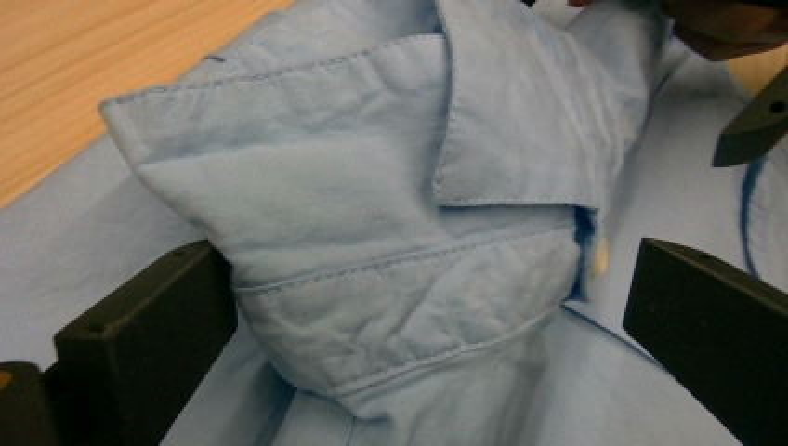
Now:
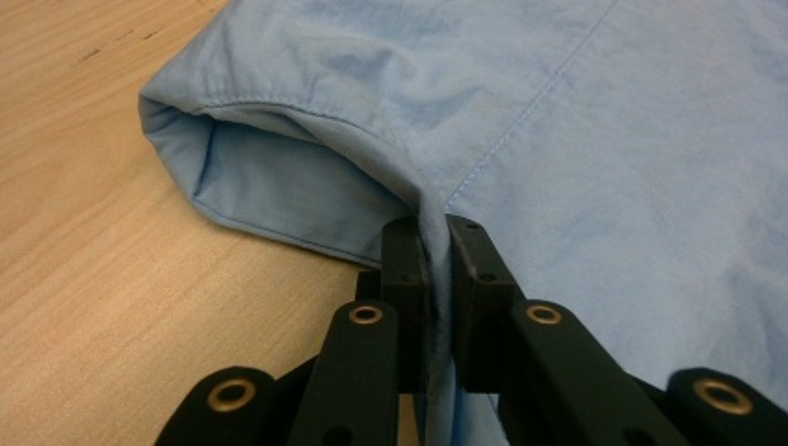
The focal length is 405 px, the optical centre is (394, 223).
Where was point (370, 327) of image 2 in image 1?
on the gripper
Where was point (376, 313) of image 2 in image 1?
on the gripper
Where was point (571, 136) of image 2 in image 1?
out of view
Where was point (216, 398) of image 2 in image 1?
on the gripper
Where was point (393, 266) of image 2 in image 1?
on the gripper
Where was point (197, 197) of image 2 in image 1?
moved
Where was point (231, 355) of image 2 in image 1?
out of view
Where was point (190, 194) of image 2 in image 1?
moved
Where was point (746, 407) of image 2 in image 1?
on the gripper
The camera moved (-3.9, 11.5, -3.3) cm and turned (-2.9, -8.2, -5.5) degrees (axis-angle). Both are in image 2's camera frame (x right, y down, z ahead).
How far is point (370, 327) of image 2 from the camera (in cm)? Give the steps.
In image 1: it moves with the camera, so can't triangulate
Depth by eye ≈ 6.7 cm
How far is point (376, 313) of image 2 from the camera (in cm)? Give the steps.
In image 1: it moves with the camera, so can't triangulate
Depth by eye ≈ 7.1 cm
